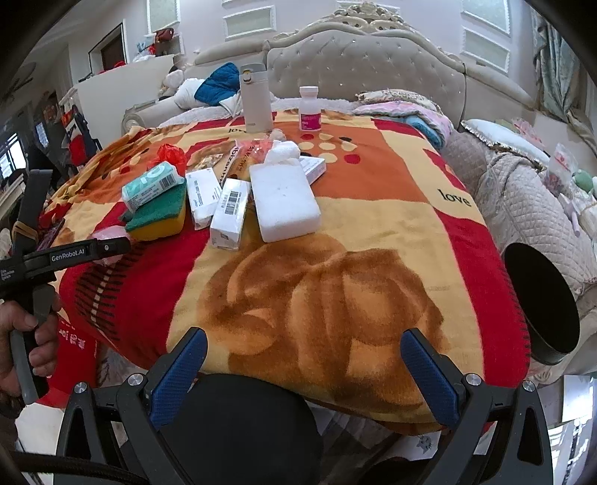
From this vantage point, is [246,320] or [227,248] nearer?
[246,320]

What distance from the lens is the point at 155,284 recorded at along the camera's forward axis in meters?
0.189

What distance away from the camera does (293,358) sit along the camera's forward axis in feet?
0.491

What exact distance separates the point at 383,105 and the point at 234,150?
0.999 metres

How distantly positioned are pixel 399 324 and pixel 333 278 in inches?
2.60

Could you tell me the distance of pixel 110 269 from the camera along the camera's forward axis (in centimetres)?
21.0

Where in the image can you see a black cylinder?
(540,302)

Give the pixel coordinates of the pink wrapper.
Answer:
[108, 232]

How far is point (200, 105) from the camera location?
4.614 feet

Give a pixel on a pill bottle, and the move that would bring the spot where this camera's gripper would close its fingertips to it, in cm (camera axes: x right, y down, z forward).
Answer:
[309,108], offset (1.9, -37.1, 28.1)

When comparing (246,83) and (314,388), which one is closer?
(314,388)

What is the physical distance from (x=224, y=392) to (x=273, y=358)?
4.2cm

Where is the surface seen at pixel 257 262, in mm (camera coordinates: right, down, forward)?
(-38, -2, 205)

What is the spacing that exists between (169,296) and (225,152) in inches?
12.92

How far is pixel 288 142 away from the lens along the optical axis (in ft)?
0.827

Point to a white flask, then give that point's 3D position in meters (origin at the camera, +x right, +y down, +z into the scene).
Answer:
(256, 97), at (-0.095, -0.360, 0.393)

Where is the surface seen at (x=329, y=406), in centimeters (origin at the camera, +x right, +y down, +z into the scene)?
(2.2, 10.4, 14.6)

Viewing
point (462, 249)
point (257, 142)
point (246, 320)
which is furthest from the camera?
point (257, 142)

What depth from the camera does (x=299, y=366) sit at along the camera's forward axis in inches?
5.77

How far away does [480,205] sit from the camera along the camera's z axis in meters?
0.901

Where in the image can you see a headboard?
(366, 63)

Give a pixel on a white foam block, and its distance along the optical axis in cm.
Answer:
(285, 201), 20.9 cm

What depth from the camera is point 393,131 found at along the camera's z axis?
1.519 ft
